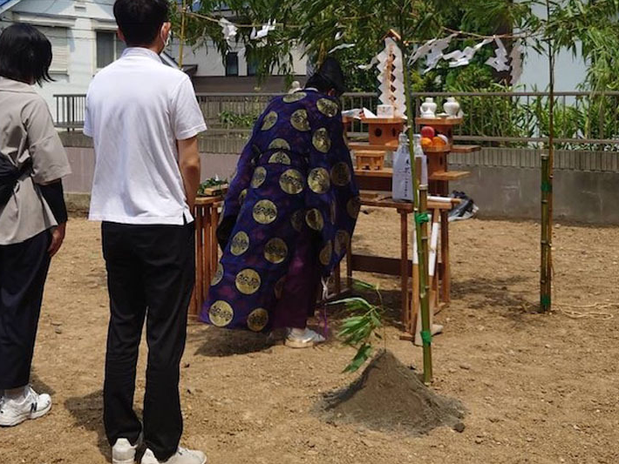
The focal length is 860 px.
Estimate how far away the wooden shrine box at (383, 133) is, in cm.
609.0
